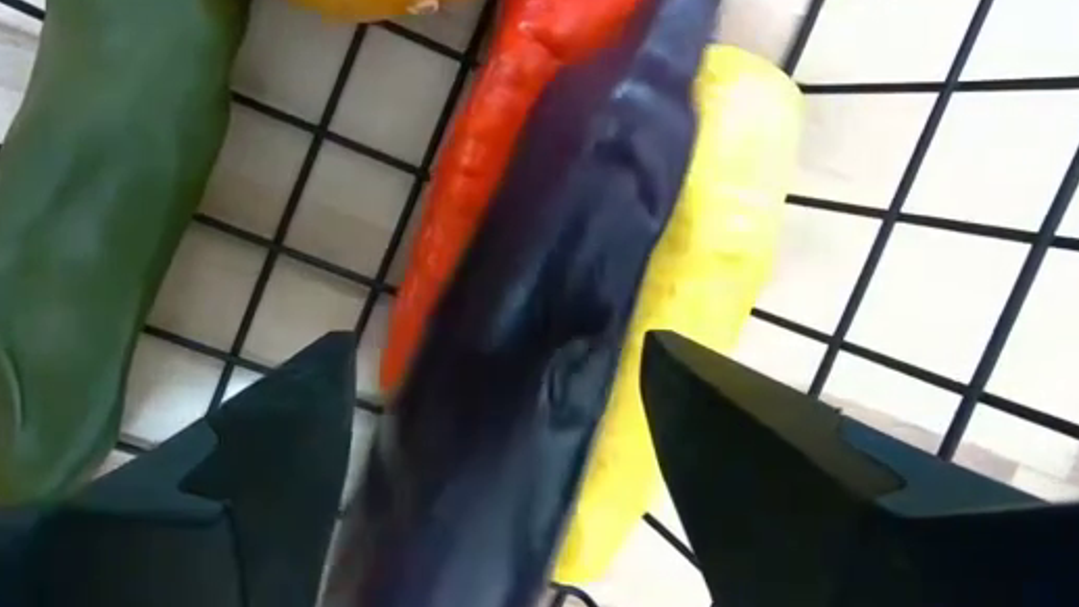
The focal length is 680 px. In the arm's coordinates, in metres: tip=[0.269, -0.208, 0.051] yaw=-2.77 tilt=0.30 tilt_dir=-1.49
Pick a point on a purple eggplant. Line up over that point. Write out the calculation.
Purple eggplant: pixel (560, 299)
Where the gripper would land: (512, 362)
Gap right in the image ≈ 0.008 m
Gap up in the image ≈ 0.011 m
Image right, in the arm's axes = (cos(yaw), sin(yaw)) = (cos(-2.77), sin(-2.77)) = (-0.932, -0.363)
Image up, in the arm's axes = (-sin(yaw), cos(yaw)) = (0.363, -0.932)
Move = gap right × image right + gap up × image up = 0.008 × (-0.932, -0.363) + 0.011 × (0.363, -0.932) = (-0.003, -0.013) m
New position = tip + move = (0.269, -0.208) + (-0.003, -0.013) = (0.266, -0.221) m
Length of the move = √((-0.003)² + (-0.013)²) = 0.013 m
Lined up before the move (within 0.02 m)? 0.013 < 0.02, so yes
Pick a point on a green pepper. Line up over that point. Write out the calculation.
Green pepper: pixel (101, 195)
Where the gripper would land: (512, 362)
Gap right in the image ≈ -0.073 m
Gap up in the image ≈ 0.028 m
Image right, in the arm's axes = (cos(yaw), sin(yaw)) = (cos(-2.77), sin(-2.77)) = (-0.932, -0.363)
Image up, in the arm's axes = (-sin(yaw), cos(yaw)) = (0.363, -0.932)
Move = gap right × image right + gap up × image up = -0.073 × (-0.932, -0.363) + 0.028 × (0.363, -0.932) = (0.078, 0.000) m
New position = tip + move = (0.269, -0.208) + (0.078, 0.000) = (0.347, -0.208) m
Length of the move = √(0.078² + 0.000²) = 0.078 m
Lined up before the move (within 0.02 m)? 0.078 ≥ 0.02, so no
